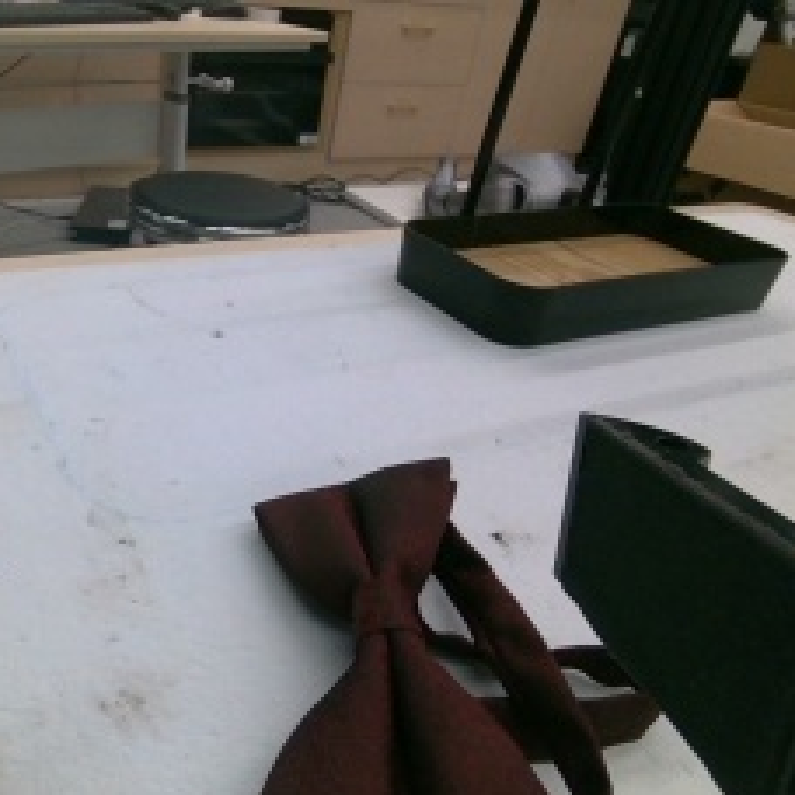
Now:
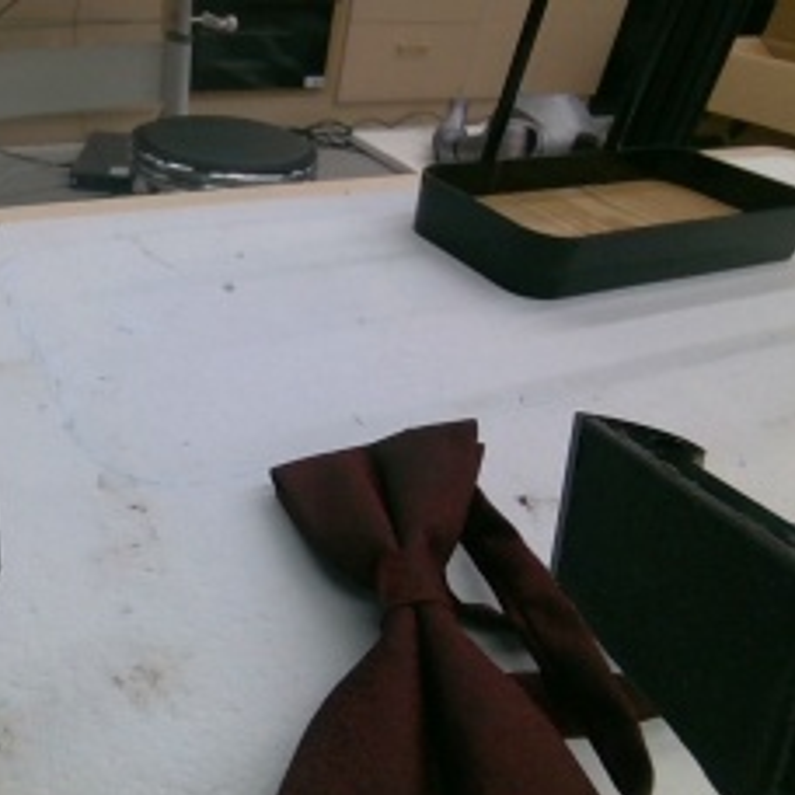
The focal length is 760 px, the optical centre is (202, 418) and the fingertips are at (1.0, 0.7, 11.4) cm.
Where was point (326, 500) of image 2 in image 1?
[305, 534]
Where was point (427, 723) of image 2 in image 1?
[396, 743]
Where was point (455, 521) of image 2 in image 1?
[427, 553]
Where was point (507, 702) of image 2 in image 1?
[474, 723]
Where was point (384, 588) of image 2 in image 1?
[358, 616]
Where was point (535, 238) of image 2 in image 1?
[513, 289]
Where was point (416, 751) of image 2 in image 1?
[385, 770]
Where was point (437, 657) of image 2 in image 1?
[407, 680]
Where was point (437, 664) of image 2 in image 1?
[407, 687]
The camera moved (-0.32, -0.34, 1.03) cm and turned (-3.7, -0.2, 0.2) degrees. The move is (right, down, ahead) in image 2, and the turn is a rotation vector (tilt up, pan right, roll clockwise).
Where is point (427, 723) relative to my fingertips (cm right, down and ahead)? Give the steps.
In image 1: (396, 743)
Lens distortion: small
Corrected for the turn = (396, 743) rotated by (3.7, 0.2, -0.2) degrees = (395, 686)
Shift in y = 686 - 723 = -37 px
Pixels from centre = 686 - 418 = 268 px
Depth = (focal length * move down - pixels from centre * move ahead) / shift = (760 * (-0.34) - 268 * 1.03) / (-37) = (-258.4 - 276.04) / (-37) = -534.44 / (-37) = 14.4 cm
Right of the camera = (x - centre x) * depth / focal length = (427 - 202) * 14.4 / 760 = 4.3 cm
Down from the camera = (y - centre y) * depth / focal length = (723 - 418) * 14.4 / 760 = 5.8 cm
From the fingertips = (right, down, depth) - fingertips = (4.3, 5.8, 14.4) - (1.0, 0.7, 11.4) = (3.3, 5.1, 3.0) cm
Is that point where the fingertips would close? no
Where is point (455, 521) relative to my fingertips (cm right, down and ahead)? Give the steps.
In image 1: (427, 553)
Lens distortion: small
Corrected for the turn = (427, 553) rotated by (3.7, 0.2, -0.2) degrees = (428, 502)
Shift in x = 428 - 455 = -27 px
Pixels from centre = 428 - 202 = 226 px
Depth = (focal length * move right - pixels from centre * move ahead) / shift = (760 * (-0.32) - 226 * 1.03) / (-27) = (-243.2 - 232.78) / (-27) = -475.98 / (-27) = 17.6 cm
Right of the camera = (x - centre x) * depth / focal length = (455 - 202) * 17.6 / 760 = 5.9 cm
Down from the camera = (y - centre y) * depth / focal length = (521 - 418) * 17.6 / 760 = 2.4 cm
From the fingertips = (right, down, depth) - fingertips = (5.9, 2.4, 17.6) - (1.0, 0.7, 11.4) = (4.9, 1.7, 6.2) cm
Is that point where the fingertips would close? no
